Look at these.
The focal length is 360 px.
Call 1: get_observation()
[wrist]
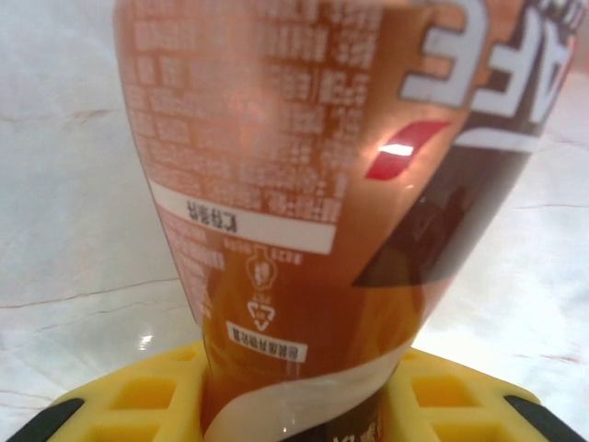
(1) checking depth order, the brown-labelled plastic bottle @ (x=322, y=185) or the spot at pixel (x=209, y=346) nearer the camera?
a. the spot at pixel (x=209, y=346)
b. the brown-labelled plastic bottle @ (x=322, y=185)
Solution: b
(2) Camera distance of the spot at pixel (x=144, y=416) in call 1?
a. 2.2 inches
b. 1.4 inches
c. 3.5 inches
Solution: a
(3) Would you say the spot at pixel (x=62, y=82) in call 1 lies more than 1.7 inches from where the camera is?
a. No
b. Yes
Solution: b
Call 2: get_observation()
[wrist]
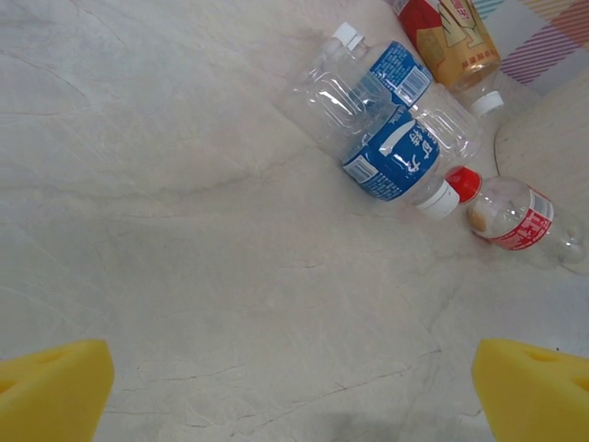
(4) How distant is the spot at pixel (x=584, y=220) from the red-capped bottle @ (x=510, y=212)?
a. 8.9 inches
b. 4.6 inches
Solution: b
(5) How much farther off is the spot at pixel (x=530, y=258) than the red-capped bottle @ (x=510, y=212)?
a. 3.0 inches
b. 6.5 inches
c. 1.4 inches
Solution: a
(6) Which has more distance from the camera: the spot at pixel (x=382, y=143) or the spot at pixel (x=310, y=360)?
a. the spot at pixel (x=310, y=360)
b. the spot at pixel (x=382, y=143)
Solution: b
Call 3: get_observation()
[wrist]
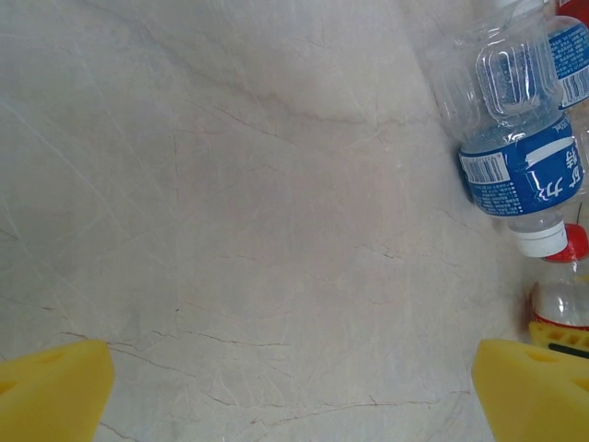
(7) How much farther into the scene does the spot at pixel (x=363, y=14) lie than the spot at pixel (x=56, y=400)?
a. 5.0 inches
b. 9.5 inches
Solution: a
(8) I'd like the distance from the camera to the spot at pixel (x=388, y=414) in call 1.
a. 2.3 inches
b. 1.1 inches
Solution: a
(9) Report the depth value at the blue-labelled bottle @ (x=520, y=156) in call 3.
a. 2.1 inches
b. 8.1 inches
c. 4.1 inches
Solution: b
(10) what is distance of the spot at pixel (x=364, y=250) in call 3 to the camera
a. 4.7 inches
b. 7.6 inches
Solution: b
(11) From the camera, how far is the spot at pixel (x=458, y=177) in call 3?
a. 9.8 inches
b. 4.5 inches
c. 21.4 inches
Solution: a
